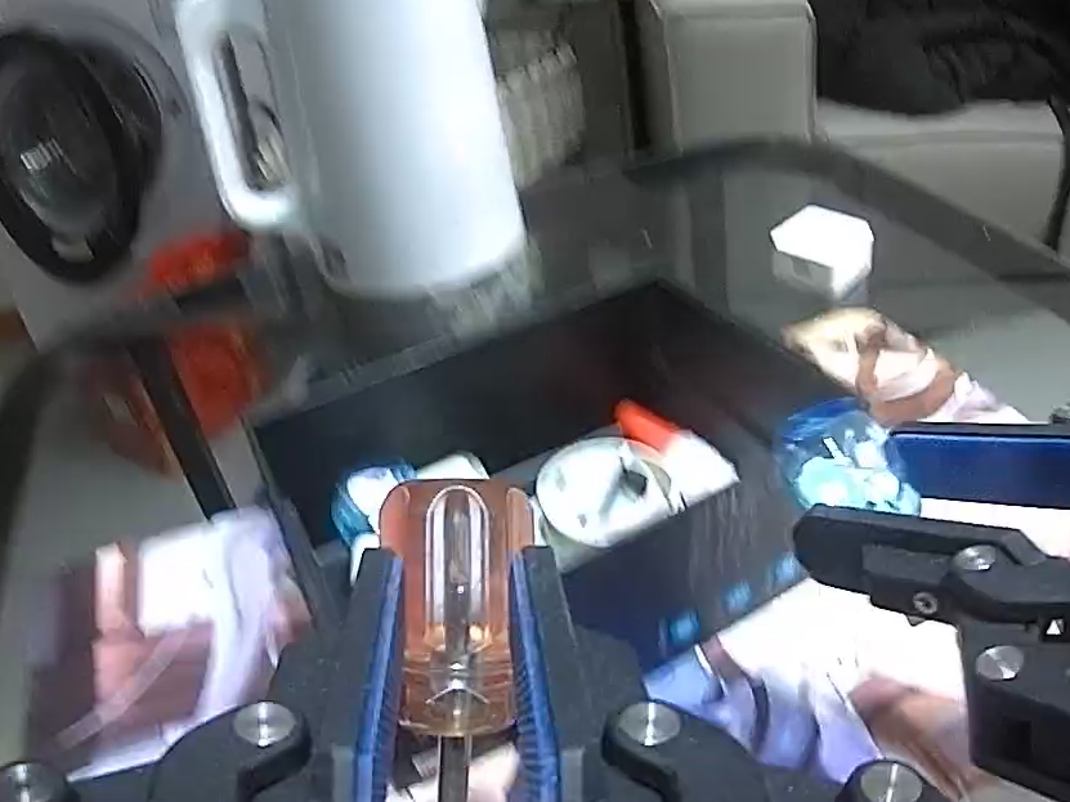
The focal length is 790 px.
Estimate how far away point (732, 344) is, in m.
0.279
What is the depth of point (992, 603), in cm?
10.0
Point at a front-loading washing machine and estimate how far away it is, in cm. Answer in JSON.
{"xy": [52, 46], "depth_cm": 101.9}
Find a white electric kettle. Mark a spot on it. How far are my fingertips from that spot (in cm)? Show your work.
Where the fingertips would meet: pixel (457, 571), depth ≈ 13.1 cm
White electric kettle: pixel (367, 23), depth ≈ 42.2 cm
Ahead = object depth − fingertip depth = 42.2 − 13.1 = 29.1 cm
Right of the fingertips ≈ -5.2 cm
Down from the fingertips ≈ -23.1 cm
Distance = √(ahead² + right² + down²) = √(29.1² + (-5.2)² + (-23.1)²) = 37.5 cm
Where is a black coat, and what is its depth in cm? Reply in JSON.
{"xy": [939, 17], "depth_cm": 88.7}
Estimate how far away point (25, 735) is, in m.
0.247
